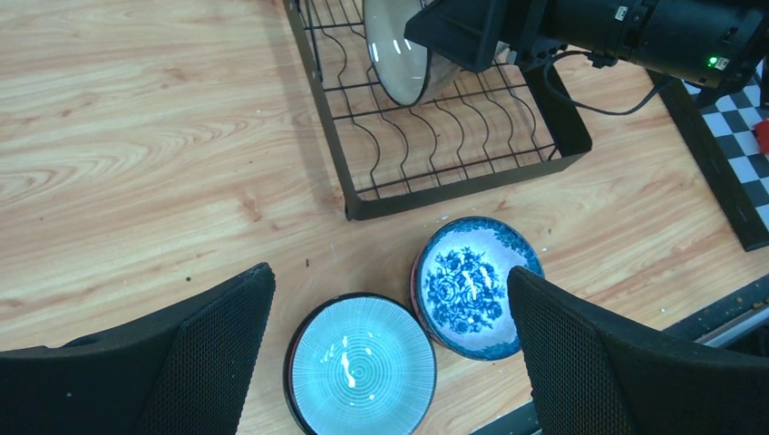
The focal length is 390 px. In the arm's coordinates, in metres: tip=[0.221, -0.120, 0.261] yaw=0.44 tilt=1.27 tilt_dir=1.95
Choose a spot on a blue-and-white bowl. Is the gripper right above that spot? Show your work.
Blue-and-white bowl: at (476, 248)
Where the gripper would land: (346, 326)
Gap right in the picture ≈ 0.118 m
Gap up in the picture ≈ 0.078 m
Picture right, in the arm's axes = (cos(yaw), sin(yaw)) = (cos(0.44), sin(0.44)) = (0.905, 0.426)
Picture up, in the arm's axes = (-sin(yaw), cos(yaw)) = (-0.426, 0.905)
Move = gap right × picture right + gap up × picture up = 0.118 × (0.905, 0.426) + 0.078 × (-0.426, 0.905) = (0.074, 0.121) m
Target = tip + move = (0.221, -0.120) + (0.074, 0.121) = (0.295, 0.001) m
Distance to move = √(0.074² + 0.121²) = 0.142 m
Lined up (within 0.02 m)? 0.142 ≥ 0.02, so no
